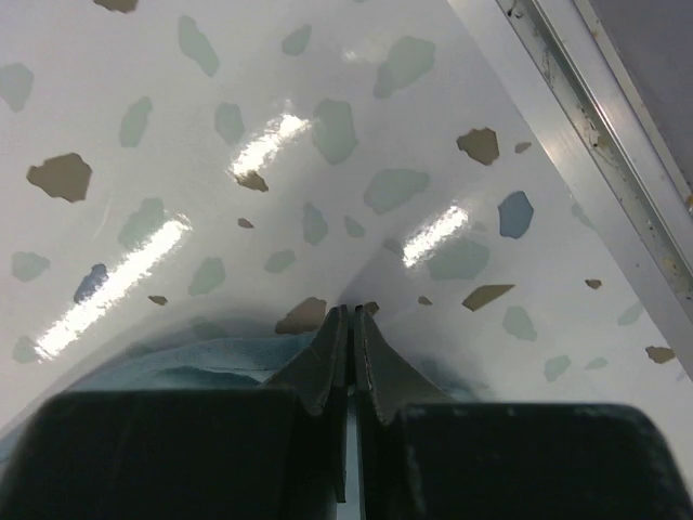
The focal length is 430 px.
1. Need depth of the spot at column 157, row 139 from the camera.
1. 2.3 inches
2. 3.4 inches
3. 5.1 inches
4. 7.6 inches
3
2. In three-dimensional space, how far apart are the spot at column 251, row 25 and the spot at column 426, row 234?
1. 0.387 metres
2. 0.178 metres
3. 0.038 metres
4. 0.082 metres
4
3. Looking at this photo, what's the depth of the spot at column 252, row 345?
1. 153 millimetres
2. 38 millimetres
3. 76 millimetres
1
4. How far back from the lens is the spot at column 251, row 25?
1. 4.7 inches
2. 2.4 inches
1
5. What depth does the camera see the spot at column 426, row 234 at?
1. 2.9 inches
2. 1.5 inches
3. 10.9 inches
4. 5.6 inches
4
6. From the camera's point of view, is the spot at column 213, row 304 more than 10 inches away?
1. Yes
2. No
2
